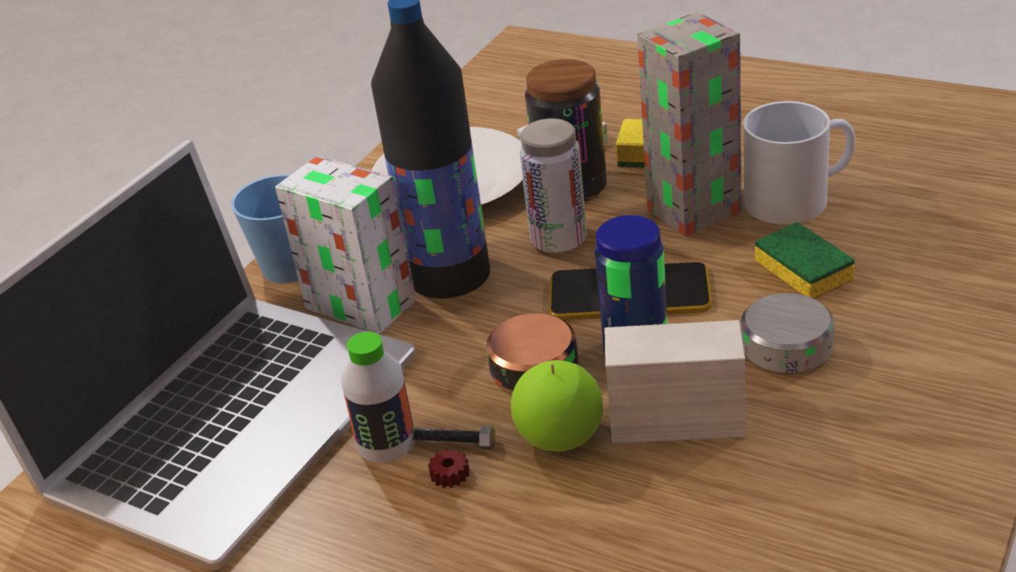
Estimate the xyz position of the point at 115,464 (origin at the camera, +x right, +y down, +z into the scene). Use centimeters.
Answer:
(-35.6, 16.1, 119.9)

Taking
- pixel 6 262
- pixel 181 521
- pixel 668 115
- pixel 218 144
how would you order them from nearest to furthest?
1. pixel 181 521
2. pixel 668 115
3. pixel 6 262
4. pixel 218 144

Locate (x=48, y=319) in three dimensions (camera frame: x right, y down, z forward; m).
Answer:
(-0.405, 0.029, 1.167)

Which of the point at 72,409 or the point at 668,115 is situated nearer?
the point at 72,409

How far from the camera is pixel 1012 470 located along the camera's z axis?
42.92 inches

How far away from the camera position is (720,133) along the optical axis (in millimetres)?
1366

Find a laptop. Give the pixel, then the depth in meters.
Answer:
(165, 372), 1.290 meters

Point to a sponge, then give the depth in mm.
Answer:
[804,260], 1313 mm

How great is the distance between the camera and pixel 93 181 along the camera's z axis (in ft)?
9.562

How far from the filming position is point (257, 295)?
141.1 centimetres

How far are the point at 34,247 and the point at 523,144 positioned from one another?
1.694m

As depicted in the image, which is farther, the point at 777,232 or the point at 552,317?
the point at 777,232

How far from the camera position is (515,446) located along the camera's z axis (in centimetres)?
117.9

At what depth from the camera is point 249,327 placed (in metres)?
1.347

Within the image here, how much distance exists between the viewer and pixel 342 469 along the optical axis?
1180 mm

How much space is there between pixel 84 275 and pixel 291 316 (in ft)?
0.753

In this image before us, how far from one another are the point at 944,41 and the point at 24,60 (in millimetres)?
2309

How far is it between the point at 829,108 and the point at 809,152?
25.8 cm

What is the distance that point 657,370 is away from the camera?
1.115m
